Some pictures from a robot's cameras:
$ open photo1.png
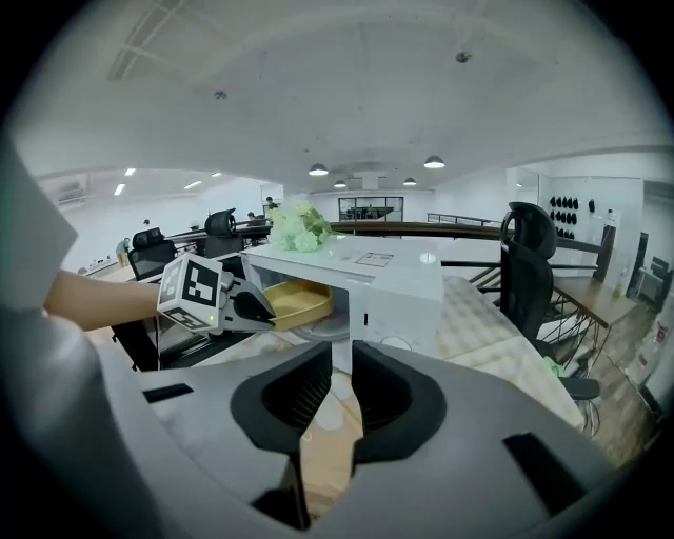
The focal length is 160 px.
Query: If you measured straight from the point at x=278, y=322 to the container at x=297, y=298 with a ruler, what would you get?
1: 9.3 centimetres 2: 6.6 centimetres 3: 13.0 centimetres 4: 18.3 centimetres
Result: 3
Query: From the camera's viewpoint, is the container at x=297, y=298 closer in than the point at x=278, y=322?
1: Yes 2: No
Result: 2
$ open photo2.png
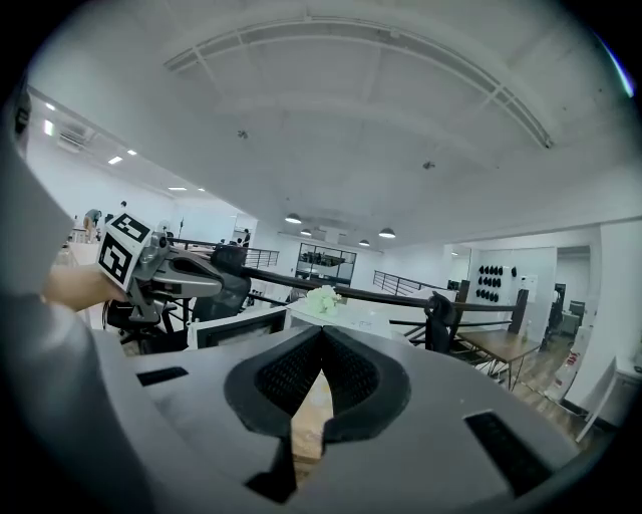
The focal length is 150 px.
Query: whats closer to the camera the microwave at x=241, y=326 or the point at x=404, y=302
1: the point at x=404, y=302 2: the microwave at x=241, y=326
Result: 2
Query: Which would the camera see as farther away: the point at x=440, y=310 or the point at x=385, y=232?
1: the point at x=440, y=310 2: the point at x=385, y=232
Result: 2
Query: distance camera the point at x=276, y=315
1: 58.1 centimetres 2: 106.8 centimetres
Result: 1
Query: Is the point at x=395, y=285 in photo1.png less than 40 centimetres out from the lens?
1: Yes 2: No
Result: 1
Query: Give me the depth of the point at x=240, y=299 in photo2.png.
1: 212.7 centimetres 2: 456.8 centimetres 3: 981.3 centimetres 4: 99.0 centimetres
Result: 4
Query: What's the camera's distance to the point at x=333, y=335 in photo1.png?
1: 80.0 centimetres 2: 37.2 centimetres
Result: 2
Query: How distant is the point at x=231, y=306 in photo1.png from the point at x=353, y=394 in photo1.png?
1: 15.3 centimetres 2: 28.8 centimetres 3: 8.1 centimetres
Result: 2
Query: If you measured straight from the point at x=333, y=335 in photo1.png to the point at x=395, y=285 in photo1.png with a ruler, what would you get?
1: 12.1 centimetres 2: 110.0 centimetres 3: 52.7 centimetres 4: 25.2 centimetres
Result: 4
